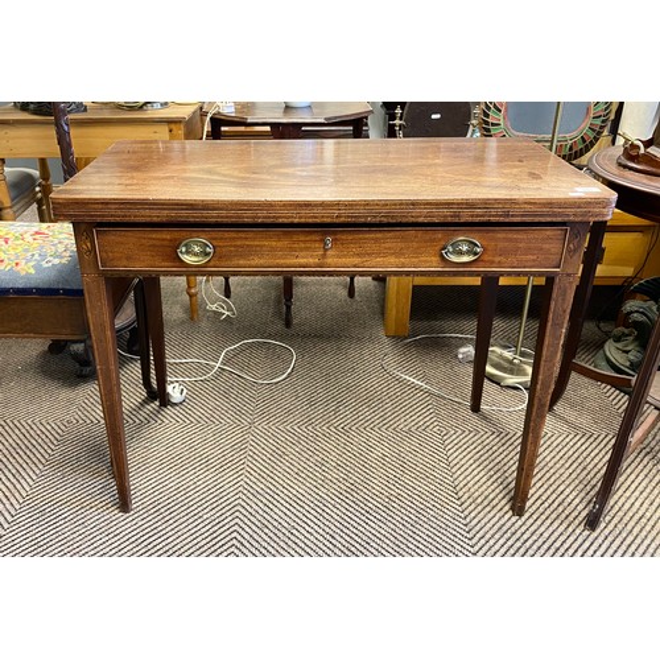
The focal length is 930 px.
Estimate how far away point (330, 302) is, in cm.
279.3
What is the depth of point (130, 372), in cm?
234.6
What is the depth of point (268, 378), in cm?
231.9
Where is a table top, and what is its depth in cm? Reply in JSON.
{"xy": [333, 181], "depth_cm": 159.8}
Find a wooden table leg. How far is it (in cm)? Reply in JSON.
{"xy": [541, 379], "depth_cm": 168.2}
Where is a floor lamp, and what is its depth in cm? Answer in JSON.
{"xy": [518, 355], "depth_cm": 234.3}
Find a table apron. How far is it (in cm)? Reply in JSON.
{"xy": [324, 250], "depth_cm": 154.9}
